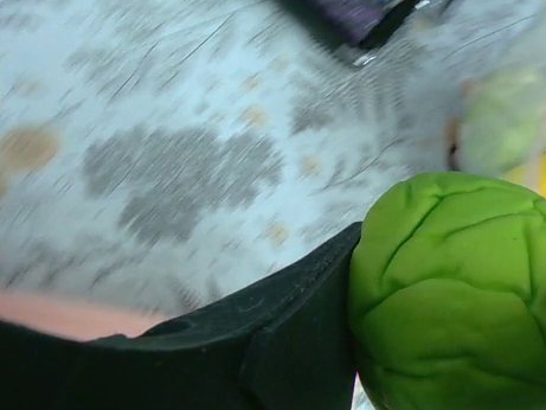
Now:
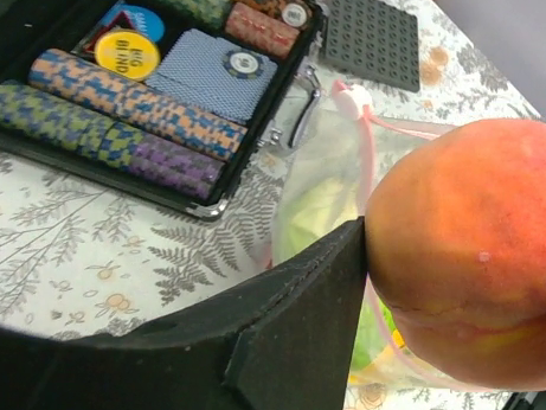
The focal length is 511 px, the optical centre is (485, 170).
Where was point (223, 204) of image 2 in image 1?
[372, 54]
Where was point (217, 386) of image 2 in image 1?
on the gripper
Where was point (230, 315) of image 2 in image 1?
on the gripper
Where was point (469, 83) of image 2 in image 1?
out of view
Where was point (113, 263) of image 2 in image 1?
[259, 75]
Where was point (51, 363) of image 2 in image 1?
on the gripper
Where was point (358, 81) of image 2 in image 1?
out of view
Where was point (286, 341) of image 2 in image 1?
on the gripper
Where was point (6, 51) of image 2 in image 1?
out of view
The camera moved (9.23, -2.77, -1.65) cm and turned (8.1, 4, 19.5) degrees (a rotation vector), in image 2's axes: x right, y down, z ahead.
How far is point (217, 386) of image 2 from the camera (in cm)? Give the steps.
In image 1: it moves with the camera, so can't triangulate
Depth ≈ 6.4 cm
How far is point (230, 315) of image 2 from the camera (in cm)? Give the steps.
In image 1: it moves with the camera, so can't triangulate
Depth ≈ 8.0 cm
